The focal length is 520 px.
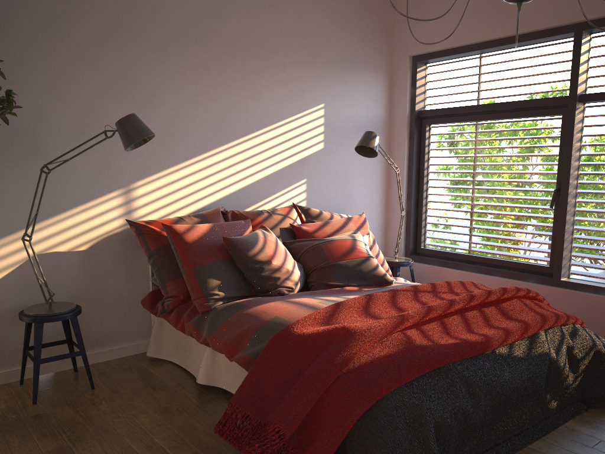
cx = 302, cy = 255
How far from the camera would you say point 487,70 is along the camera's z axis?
4.47 meters

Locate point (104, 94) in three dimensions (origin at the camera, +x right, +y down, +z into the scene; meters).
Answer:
(-1.28, -1.04, 3.37)

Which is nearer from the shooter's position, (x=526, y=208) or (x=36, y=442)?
(x=36, y=442)

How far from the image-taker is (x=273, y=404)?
2246 millimetres

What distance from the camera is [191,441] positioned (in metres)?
2.55

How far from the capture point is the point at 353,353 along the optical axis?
2206 mm

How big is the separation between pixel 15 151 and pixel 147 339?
1.52 meters

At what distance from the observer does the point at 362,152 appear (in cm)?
429

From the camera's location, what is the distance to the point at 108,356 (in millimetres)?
3601

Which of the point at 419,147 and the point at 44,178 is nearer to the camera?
the point at 44,178

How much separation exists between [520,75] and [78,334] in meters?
3.82

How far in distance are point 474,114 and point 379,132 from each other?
886 millimetres

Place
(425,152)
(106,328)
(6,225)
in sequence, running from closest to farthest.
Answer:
1. (6,225)
2. (106,328)
3. (425,152)

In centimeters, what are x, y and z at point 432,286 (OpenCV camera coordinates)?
(78, 18, 313)

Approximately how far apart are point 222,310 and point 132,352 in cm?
102

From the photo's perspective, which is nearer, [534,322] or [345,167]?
[534,322]

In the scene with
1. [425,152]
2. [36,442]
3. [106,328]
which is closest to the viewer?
[36,442]

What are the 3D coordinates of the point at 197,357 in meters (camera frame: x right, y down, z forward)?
(-0.66, 0.64, 3.29)

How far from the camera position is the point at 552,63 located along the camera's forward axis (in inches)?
159

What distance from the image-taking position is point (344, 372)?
220 centimetres

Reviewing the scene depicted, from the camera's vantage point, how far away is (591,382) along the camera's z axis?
116 inches

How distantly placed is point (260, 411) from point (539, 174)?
3.14 meters

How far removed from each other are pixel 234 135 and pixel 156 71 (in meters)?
0.73
